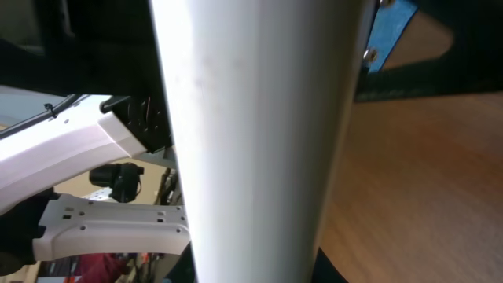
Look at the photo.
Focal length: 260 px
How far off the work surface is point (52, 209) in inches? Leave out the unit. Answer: 13.9
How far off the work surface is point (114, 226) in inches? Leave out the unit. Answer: 11.3
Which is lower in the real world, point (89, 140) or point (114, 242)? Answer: point (114, 242)
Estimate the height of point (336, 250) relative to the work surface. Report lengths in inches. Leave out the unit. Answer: 0.0
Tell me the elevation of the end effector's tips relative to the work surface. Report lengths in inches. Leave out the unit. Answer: 10.5
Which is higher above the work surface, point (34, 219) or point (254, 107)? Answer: point (34, 219)
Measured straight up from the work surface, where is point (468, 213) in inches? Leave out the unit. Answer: 0.0
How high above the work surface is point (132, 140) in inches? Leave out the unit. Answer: 11.9
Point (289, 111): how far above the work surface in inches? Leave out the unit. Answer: 11.6
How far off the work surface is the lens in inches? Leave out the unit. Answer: 12.7
